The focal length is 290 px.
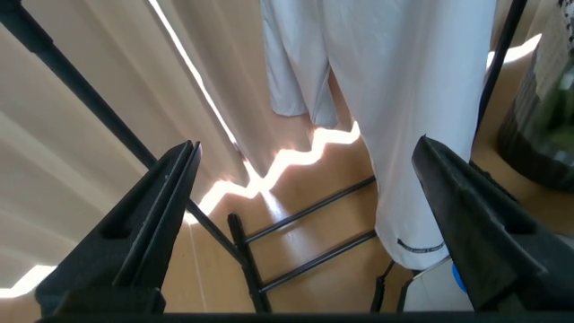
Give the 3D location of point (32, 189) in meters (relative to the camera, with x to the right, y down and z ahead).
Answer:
(-0.668, 0.076, 0.770)

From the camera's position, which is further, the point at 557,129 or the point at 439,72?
the point at 557,129

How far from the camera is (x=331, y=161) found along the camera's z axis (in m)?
1.028

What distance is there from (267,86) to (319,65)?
1.092 feet

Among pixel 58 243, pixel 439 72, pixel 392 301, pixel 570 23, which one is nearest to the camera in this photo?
pixel 439 72

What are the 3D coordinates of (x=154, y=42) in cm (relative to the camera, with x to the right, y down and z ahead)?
(-26.9, -24.8, 60.8)

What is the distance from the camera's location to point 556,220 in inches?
29.98

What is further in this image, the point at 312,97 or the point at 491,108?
the point at 491,108

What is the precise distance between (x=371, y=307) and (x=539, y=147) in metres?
0.578

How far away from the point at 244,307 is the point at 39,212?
0.638 meters

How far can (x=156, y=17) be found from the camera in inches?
22.59

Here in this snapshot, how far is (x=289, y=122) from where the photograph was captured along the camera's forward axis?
3.044ft

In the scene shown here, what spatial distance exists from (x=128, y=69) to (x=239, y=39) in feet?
0.843

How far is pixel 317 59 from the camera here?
1.627ft

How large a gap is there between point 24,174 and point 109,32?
1.476ft

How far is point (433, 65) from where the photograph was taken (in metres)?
0.244

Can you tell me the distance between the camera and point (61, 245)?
3.082ft

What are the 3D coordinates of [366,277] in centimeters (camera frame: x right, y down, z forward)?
(22.3, 31.4, 78.5)

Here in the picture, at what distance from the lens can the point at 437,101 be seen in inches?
10.48

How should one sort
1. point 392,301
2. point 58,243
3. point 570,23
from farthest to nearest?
1. point 58,243
2. point 392,301
3. point 570,23

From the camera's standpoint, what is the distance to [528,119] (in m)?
0.713

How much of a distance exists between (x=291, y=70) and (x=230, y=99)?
179 millimetres
